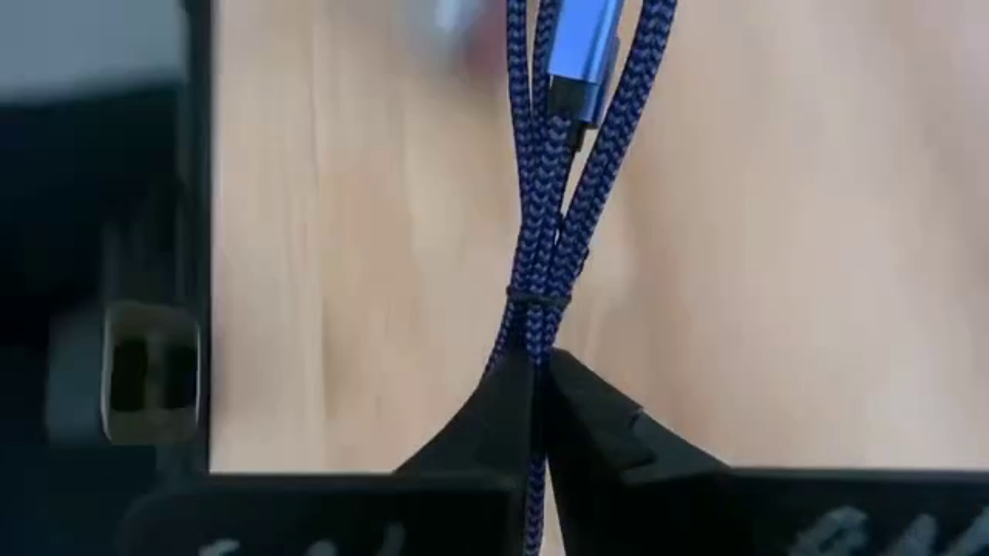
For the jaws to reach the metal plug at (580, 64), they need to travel 0.6 cm to the right, 6.1 cm up and 0.4 cm forward.
